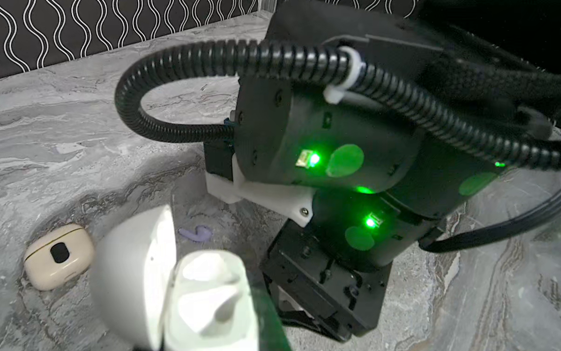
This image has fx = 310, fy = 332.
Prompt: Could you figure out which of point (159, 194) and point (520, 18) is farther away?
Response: Point (159, 194).

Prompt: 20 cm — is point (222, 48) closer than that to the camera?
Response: Yep.

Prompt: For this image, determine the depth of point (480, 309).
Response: 34.1 cm.

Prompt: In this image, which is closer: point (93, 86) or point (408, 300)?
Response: Point (408, 300).

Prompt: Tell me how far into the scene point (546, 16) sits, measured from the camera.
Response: 12.1 cm.

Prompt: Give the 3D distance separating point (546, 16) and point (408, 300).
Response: 25.8 cm.

